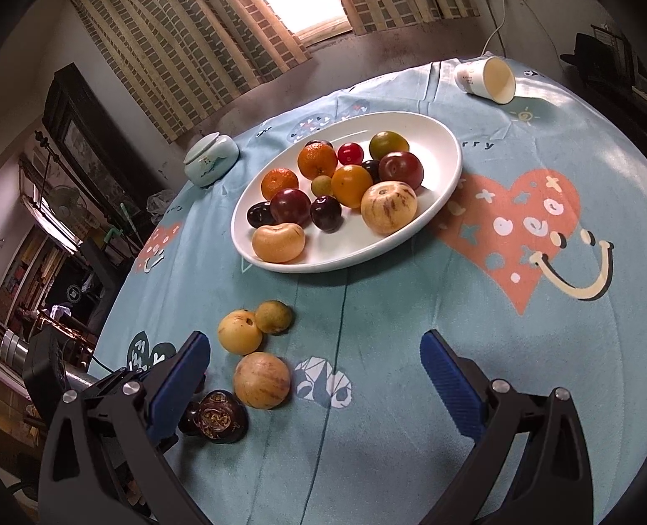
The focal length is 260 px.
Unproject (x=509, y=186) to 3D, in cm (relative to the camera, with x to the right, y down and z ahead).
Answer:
(16.4, -6.7, 17.5)

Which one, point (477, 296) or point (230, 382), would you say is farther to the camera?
point (230, 382)

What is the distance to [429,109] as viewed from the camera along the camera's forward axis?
11.59 inches

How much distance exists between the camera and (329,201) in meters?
0.223

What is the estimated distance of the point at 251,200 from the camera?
1.012 feet

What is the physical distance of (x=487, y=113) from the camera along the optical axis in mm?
245

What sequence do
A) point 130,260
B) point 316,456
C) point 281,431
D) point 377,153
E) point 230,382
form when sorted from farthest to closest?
1. point 130,260
2. point 377,153
3. point 230,382
4. point 281,431
5. point 316,456

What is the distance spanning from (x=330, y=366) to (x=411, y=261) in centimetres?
9.6

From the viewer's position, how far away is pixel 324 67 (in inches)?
32.24

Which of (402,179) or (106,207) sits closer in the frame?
(402,179)

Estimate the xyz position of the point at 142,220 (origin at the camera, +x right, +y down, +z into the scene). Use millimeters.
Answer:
(-1208, -281, 1390)

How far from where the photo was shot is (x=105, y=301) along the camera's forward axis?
5.094 feet

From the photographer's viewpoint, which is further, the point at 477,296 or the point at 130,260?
the point at 130,260

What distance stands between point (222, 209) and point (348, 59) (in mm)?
852

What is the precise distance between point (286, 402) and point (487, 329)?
142 mm

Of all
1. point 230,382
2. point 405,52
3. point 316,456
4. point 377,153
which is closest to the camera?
point 316,456

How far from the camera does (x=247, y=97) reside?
96.3cm

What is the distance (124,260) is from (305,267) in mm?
3200

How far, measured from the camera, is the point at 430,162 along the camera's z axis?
0.227 meters

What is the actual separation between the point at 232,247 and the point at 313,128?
0.925 feet

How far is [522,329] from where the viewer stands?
0.116 m

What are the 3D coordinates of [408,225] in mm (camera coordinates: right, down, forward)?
(56, -24, 161)

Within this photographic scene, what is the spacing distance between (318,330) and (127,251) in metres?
2.922
